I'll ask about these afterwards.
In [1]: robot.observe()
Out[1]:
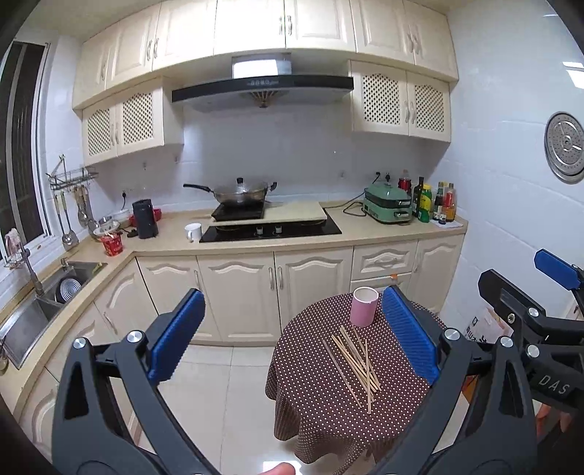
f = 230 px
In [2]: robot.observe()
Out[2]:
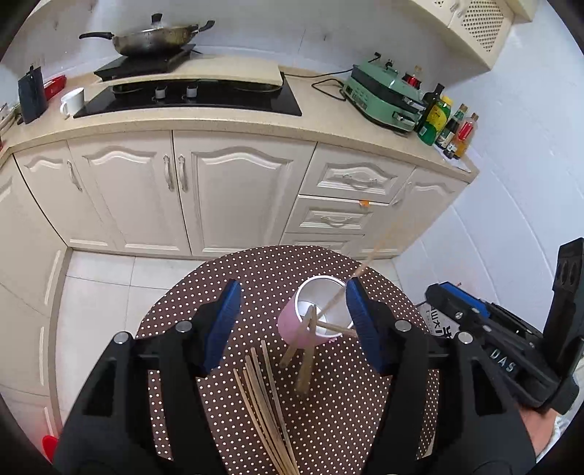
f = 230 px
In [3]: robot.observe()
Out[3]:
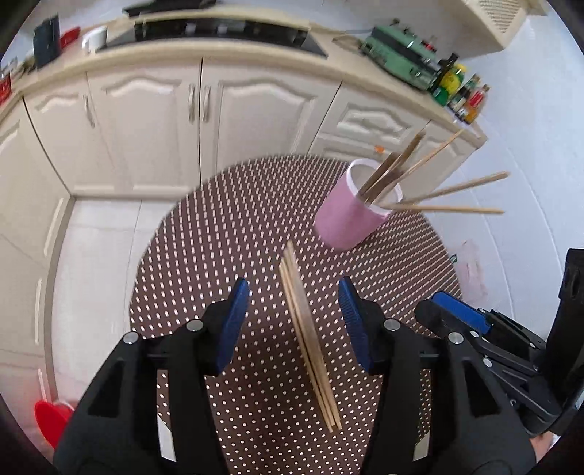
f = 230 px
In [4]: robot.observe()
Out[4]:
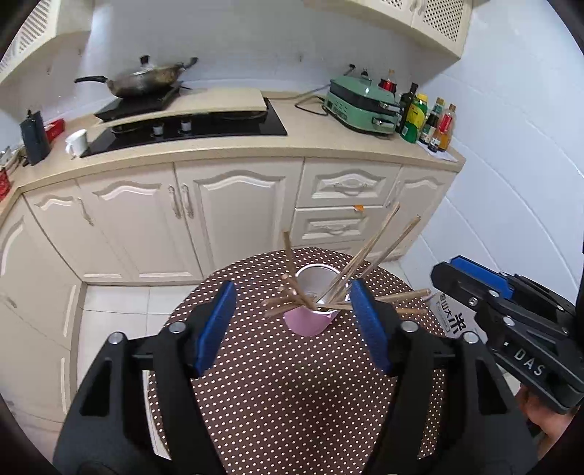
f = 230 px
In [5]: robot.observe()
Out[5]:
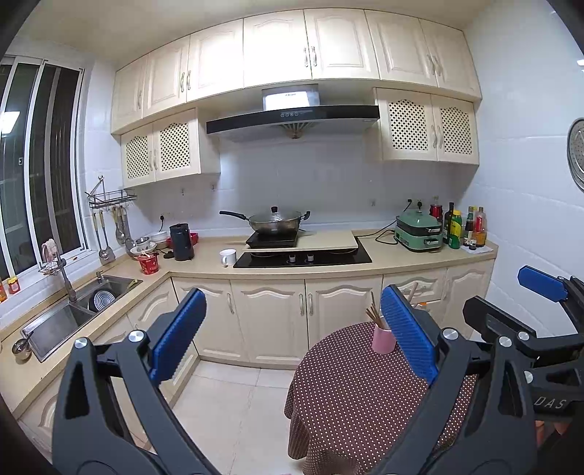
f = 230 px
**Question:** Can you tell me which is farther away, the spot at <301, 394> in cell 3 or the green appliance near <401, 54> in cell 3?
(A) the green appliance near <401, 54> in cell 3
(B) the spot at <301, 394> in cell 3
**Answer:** (A) the green appliance near <401, 54> in cell 3

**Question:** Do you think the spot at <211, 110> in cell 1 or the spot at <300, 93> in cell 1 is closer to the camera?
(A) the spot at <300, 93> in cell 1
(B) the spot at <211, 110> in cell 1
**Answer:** (A) the spot at <300, 93> in cell 1

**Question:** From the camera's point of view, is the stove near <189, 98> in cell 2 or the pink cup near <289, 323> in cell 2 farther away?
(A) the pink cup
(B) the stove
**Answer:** (B) the stove

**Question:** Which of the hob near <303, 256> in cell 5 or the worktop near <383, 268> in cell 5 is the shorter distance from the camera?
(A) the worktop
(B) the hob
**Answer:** (A) the worktop

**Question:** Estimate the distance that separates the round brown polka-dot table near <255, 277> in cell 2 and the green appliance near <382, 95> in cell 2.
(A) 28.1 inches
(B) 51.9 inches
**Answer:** (A) 28.1 inches

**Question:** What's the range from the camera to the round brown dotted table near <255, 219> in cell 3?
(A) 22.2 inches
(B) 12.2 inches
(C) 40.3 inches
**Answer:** (B) 12.2 inches

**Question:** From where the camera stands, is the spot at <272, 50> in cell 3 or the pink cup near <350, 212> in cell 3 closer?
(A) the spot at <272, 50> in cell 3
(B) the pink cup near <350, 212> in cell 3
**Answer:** (B) the pink cup near <350, 212> in cell 3

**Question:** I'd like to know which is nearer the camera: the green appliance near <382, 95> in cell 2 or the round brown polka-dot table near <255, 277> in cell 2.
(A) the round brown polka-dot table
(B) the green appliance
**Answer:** (A) the round brown polka-dot table

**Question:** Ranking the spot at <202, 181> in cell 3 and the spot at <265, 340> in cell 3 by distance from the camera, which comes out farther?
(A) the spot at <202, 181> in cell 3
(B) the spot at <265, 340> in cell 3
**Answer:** (A) the spot at <202, 181> in cell 3

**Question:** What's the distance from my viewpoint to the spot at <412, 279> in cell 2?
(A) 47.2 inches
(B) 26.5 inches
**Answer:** (A) 47.2 inches

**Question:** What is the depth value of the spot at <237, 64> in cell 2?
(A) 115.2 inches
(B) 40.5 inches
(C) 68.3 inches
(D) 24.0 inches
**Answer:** (D) 24.0 inches

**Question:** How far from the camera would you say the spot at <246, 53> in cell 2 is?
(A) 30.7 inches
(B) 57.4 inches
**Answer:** (A) 30.7 inches

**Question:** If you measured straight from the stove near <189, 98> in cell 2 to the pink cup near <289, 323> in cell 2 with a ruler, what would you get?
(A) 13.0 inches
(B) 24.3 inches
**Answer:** (B) 24.3 inches

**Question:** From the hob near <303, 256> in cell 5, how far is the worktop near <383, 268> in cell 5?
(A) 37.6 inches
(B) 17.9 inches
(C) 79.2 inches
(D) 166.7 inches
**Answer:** (B) 17.9 inches

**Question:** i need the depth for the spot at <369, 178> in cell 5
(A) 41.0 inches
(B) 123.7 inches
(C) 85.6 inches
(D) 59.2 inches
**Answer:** (D) 59.2 inches

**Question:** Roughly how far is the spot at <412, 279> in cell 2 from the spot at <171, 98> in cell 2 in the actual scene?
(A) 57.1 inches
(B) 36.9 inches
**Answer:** (A) 57.1 inches

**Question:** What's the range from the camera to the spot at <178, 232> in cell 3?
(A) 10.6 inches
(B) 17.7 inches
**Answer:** (A) 10.6 inches

